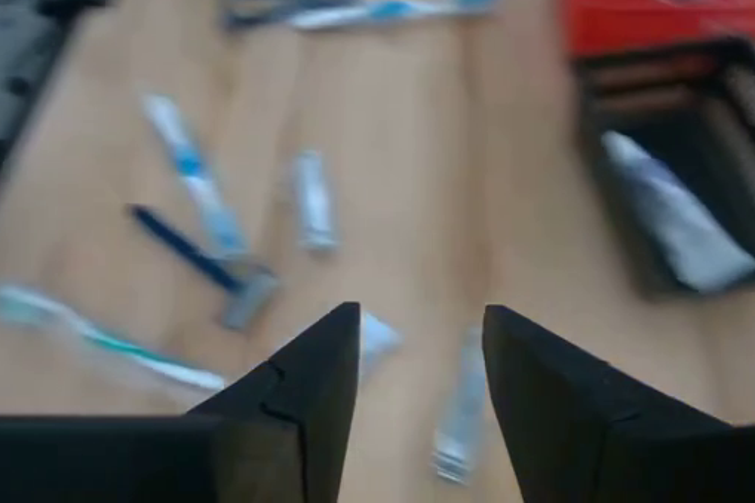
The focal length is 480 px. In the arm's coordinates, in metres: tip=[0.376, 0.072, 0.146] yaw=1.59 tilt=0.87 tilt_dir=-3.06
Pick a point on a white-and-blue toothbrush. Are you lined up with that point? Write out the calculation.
White-and-blue toothbrush: pixel (22, 307)
Where the gripper would land, going straight down: (431, 423)
Gap right in the image ≈ -0.239 m
Gap up in the image ≈ 0.065 m
Image right, in the arm's axes = (cos(yaw), sin(yaw)) = (cos(1.59), sin(1.59)) = (-0.019, 1.000)
Image up, in the arm's axes = (-sin(yaw), cos(yaw)) = (-1.000, -0.019)
Move = gap right · image right + gap up · image up = -0.239 · (-0.019, 1.000) + 0.065 · (-1.000, -0.019) = (-0.060, -0.240) m
Goal = tip + move = (0.376, 0.072) + (-0.060, -0.240) = (0.316, -0.168) m
Distance to move = √((-0.060)² + (-0.240)²) = 0.247 m
Lined up (within 0.02 m)? 0.247 ≥ 0.02, so no
